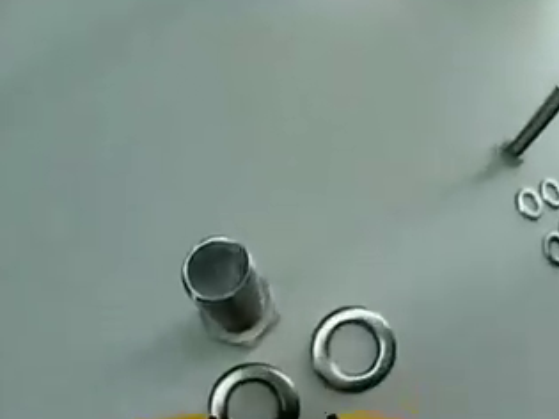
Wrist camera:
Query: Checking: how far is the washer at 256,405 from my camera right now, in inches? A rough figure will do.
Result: 5 in.
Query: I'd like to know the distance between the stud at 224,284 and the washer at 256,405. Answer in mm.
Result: 77 mm.
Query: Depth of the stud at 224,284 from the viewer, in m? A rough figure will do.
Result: 0.09 m.
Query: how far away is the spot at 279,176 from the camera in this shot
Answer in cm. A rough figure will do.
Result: 18 cm.
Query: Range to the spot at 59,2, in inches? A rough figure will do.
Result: 10 in.
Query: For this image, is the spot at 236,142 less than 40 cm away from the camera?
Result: Yep.
